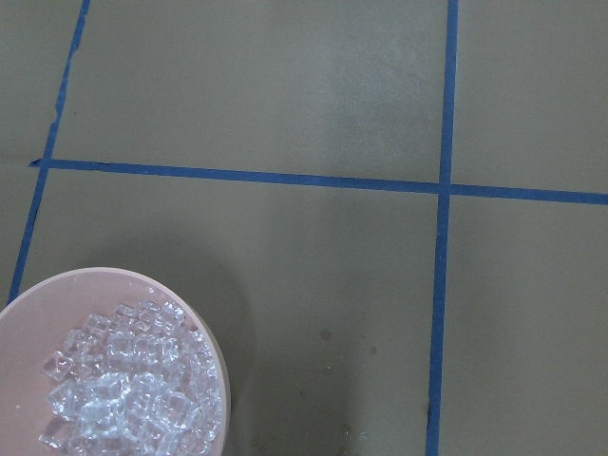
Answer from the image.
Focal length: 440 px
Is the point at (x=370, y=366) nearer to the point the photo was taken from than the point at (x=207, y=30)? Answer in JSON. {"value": true}
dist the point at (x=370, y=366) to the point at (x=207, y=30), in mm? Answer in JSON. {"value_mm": 381}
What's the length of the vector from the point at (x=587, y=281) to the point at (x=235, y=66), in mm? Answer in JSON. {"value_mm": 390}
